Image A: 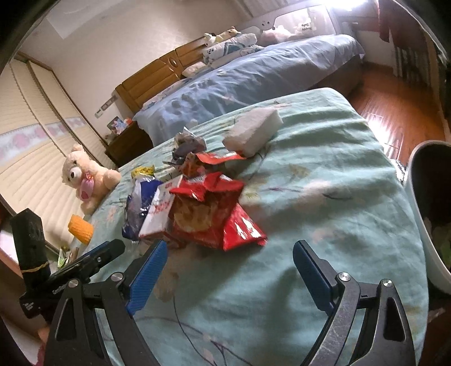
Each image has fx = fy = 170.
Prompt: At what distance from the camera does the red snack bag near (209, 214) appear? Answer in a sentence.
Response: The image puts the red snack bag near (209, 214) at a depth of 5.5 inches.

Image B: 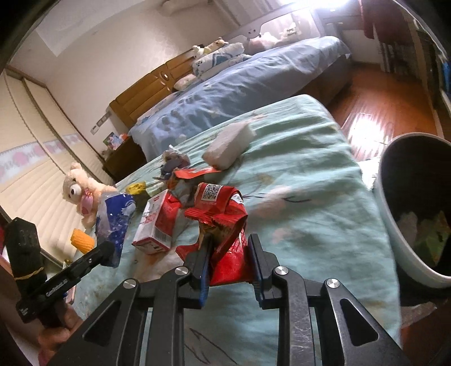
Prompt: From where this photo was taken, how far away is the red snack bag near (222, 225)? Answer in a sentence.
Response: The distance from the camera to the red snack bag near (222, 225) is 4.0 inches.

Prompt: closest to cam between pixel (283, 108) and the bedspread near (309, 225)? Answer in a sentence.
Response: Between pixel (283, 108) and the bedspread near (309, 225), the lens is nearest to the bedspread near (309, 225).

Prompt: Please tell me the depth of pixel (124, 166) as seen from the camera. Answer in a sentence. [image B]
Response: The distance from the camera to pixel (124, 166) is 75.1 inches.

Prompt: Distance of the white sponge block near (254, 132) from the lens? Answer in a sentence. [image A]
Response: The white sponge block near (254, 132) is at a depth of 8.0 inches.

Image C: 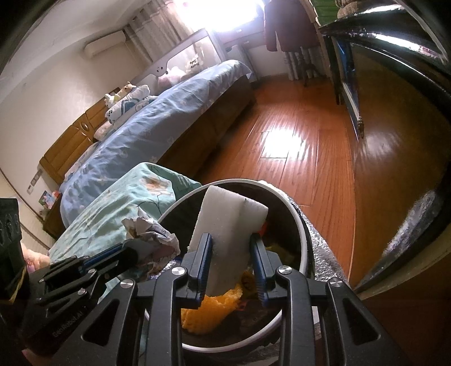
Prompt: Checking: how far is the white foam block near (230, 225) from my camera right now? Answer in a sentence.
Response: The white foam block near (230, 225) has a depth from the camera of 4.4 inches.

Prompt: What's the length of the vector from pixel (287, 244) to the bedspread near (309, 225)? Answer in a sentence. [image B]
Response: The segment joining pixel (287, 244) and the bedspread near (309, 225) has a length of 1.0 inches.

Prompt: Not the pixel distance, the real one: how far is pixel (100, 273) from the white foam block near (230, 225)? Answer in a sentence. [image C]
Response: Between pixel (100, 273) and the white foam block near (230, 225), the distance is 4.3 inches.

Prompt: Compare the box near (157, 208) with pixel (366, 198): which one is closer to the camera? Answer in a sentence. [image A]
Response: Out of the box near (157, 208) and pixel (366, 198), closest to the camera is pixel (366, 198).

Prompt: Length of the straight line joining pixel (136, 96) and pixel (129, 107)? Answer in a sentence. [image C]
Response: Going straight from pixel (136, 96) to pixel (129, 107) covers 5.7 inches.

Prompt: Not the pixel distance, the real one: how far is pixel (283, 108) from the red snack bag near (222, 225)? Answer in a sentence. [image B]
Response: The red snack bag near (222, 225) lies at a distance from pixel (283, 108) of about 11.1 inches.

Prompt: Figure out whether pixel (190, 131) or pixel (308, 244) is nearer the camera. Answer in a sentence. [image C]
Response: In the depth comparison of pixel (308, 244) and pixel (190, 131), the closer one is pixel (308, 244).

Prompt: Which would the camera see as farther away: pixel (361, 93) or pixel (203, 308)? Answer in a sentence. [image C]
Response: Of pixel (361, 93) and pixel (203, 308), the more distant from the viewpoint is pixel (361, 93).

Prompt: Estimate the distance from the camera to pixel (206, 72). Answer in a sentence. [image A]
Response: Seen from the camera, pixel (206, 72) lies at a depth of 65.2 inches.

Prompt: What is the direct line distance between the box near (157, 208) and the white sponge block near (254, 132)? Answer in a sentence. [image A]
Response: The actual distance between the box near (157, 208) and the white sponge block near (254, 132) is close to 5.8 inches.

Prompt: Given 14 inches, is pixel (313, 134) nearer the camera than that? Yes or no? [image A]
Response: Yes.

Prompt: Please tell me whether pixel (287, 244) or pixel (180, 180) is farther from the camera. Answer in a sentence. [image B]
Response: In terms of distance to the camera, between pixel (287, 244) and pixel (180, 180) the larger belongs to pixel (180, 180).

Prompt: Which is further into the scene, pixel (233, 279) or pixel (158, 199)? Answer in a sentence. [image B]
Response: Seen from the camera, of pixel (233, 279) and pixel (158, 199) the further one is pixel (158, 199).

